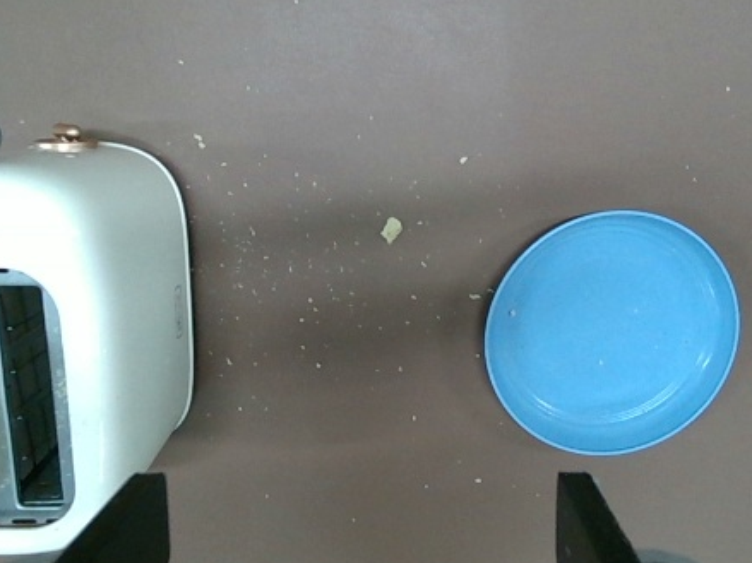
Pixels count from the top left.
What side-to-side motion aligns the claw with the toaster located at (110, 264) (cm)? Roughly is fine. I'd say 15cm left.
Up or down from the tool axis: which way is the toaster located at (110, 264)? You'd move up.
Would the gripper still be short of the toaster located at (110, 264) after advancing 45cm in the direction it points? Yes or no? No.
